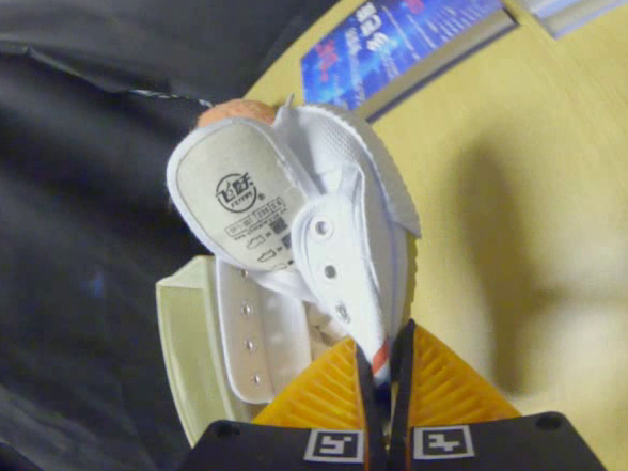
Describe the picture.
A gripper with two orange ribbed fingers holds a white canvas shoe above a table, with a book lying behind it and black material to the left.
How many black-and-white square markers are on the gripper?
There are two square markers on the gripper.
ok so the blue book at (398, 32) and the yellow table at (548, 155), which one is further away from the camera in this shot
the blue book
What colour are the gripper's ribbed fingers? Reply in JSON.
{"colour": "orange"}
